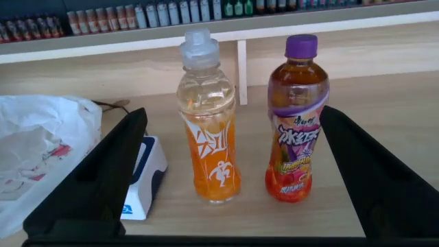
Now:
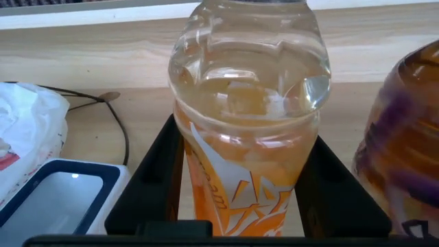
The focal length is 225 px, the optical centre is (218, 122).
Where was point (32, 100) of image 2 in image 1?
[75, 107]
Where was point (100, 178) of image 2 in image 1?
[144, 144]
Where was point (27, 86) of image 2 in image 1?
[69, 97]
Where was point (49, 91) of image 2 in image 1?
[87, 100]
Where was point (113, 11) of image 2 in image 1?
[130, 43]
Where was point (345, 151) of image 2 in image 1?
hidden
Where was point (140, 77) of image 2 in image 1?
[144, 87]
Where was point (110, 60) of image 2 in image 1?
[121, 75]
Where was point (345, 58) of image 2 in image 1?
hidden
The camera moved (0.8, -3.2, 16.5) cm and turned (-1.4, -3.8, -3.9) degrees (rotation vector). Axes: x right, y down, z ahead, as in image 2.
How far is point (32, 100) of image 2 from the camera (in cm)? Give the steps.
Match in image 1: (75, 107)
Lens distortion: small
With the camera's turn undone = (75, 107) rotated by (1.4, 3.8, 3.9) degrees = (96, 93)
Parallax in x = 96 − 32 = 64 px
Pixels from centre = 96 − 218 = -122 px
Depth = (focal length × move right − pixels from centre × move ahead) ÷ parallax = (225 × 0.8 − (-122) × 16.5) ÷ 64 = (180 − (-2013)) ÷ 64 = 2193 ÷ 64 = 34.3 cm
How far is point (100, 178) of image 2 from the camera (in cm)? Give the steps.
Match in image 1: (144, 144)
Lens distortion: small
With the camera's turn undone = (144, 144) rotated by (1.4, 3.8, 3.9) degrees = (159, 134)
Parallax in x = 159 − 100 = 59 px
Pixels from centre = 159 − 218 = -59 px
Depth = (focal length × move right − pixels from centre × move ahead) ÷ parallax = (225 × 0.8 − (-59) × 16.5) ÷ 59 = (180 − (-973.5)) ÷ 59 = 1153.5 ÷ 59 = 19.6 cm
